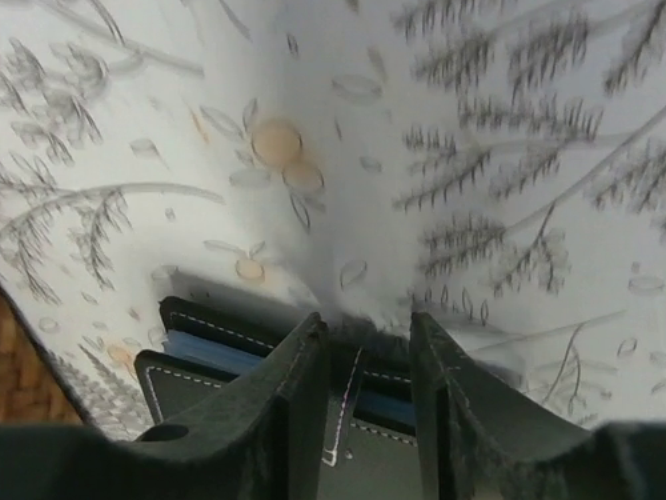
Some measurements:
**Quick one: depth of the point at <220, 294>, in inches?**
6.7 inches.

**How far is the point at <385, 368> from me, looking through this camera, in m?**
0.163 metres.

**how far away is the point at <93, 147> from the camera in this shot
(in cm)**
14.7 centimetres.

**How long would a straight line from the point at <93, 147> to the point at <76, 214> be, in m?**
0.027 metres.

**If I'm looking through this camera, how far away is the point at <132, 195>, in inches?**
6.1 inches.

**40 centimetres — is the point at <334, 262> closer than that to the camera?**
Yes.

